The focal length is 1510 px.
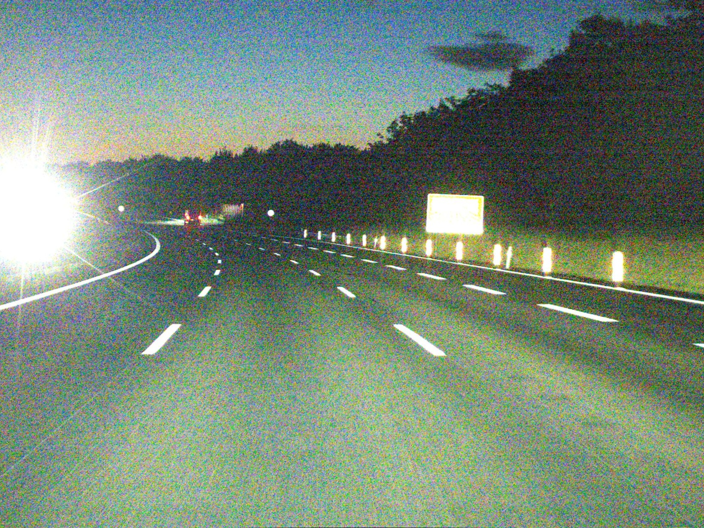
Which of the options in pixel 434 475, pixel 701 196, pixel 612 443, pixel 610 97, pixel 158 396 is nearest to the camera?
pixel 434 475

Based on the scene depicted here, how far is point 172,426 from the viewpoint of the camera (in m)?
12.0

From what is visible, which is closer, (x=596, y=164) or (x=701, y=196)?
(x=701, y=196)

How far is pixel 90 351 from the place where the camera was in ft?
63.3

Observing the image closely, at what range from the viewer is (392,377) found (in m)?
16.3

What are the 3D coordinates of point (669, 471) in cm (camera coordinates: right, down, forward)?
(208, 136, 990)

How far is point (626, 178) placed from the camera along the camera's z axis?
2615 inches

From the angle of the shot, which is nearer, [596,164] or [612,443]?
[612,443]

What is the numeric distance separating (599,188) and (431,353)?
4917 cm

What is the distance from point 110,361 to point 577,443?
785 centimetres

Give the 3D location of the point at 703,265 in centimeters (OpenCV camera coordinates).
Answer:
(1145, 7, 4911)

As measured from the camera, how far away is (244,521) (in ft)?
26.7

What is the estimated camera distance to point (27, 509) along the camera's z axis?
331 inches

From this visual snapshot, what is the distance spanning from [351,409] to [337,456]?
2.73 m

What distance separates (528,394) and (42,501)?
22.8 ft

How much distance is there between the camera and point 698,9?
62.2m

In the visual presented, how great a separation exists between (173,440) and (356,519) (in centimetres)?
344

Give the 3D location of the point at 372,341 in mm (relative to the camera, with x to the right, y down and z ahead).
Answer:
(298, 1097, 21397)

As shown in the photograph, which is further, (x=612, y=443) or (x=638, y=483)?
(x=612, y=443)

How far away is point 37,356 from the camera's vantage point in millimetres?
18565

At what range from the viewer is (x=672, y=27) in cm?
7130

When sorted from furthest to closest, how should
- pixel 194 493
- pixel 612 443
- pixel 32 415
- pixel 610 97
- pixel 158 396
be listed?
pixel 610 97 → pixel 158 396 → pixel 32 415 → pixel 612 443 → pixel 194 493

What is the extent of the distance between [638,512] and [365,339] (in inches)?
536
